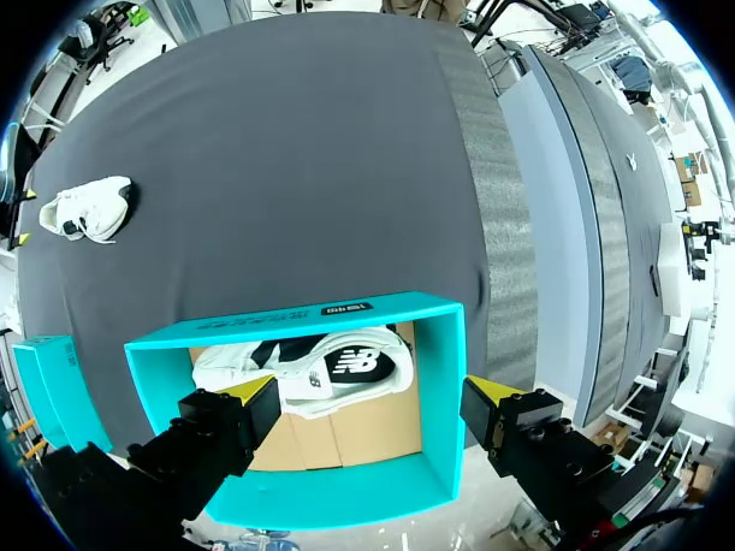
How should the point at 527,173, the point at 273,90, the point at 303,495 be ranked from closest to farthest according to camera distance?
the point at 303,495
the point at 273,90
the point at 527,173

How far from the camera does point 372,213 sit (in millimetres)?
356

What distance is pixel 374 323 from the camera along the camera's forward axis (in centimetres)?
21.7

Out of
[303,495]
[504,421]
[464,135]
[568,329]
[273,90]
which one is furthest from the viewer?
[568,329]

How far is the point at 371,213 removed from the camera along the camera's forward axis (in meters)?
0.35

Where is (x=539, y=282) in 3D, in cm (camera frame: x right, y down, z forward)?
(58.1, 1.8, 71.8)

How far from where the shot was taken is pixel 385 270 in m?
0.36

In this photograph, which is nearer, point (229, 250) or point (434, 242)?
point (229, 250)

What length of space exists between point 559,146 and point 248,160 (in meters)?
0.80

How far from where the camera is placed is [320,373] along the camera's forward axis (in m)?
0.26

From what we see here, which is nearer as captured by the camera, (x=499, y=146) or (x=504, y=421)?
(x=504, y=421)

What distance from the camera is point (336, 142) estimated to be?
34.6cm

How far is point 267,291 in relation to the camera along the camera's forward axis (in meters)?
0.33

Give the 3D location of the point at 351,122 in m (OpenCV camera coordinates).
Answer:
(-0.025, -0.242, 0.349)

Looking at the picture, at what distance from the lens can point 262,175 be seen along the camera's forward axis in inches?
12.99

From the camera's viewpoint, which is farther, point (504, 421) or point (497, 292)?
point (497, 292)

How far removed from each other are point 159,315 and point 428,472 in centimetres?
50.3

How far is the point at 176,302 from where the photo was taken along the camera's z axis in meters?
0.31

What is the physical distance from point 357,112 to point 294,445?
55.1cm

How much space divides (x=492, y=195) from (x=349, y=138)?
0.26m

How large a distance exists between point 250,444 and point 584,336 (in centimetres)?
83.8

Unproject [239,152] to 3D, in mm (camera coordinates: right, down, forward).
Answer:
(-196, -191, 323)

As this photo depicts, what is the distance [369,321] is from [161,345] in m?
0.21
